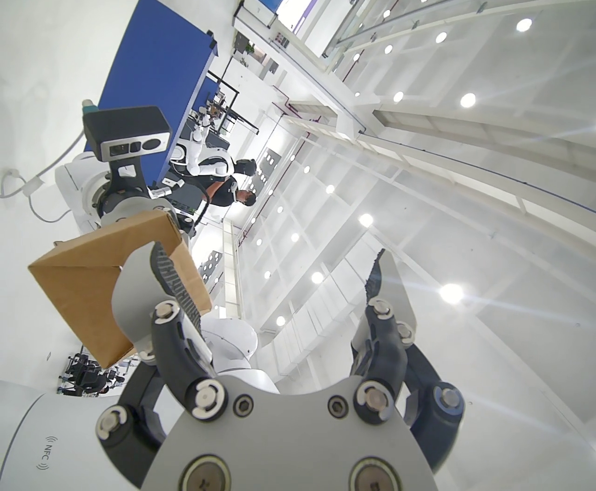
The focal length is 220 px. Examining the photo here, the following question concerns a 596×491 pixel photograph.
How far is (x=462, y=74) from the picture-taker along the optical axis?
3.78 metres

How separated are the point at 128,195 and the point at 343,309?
17.746ft

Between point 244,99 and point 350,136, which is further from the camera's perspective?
point 244,99

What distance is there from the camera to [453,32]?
4.12 m

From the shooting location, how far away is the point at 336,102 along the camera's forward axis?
5960 mm

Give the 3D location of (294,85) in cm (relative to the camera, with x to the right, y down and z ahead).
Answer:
(16.0, -561.9, 735.0)

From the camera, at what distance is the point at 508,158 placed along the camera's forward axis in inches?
126.30

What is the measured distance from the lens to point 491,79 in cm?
333.8

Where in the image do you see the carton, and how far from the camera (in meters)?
(89, 284), 0.127 meters

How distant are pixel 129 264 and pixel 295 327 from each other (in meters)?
6.46

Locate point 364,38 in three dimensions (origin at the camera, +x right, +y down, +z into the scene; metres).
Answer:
(2.074, -5.970, 5.875)

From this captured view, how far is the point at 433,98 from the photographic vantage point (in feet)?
13.86

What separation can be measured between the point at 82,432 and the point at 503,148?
504.4 centimetres

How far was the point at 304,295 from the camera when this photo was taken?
21.956 feet

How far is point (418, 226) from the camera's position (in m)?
4.41

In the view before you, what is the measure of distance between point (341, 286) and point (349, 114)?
468.6cm

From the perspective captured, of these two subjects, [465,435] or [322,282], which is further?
[322,282]

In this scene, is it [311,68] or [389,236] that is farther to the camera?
[311,68]
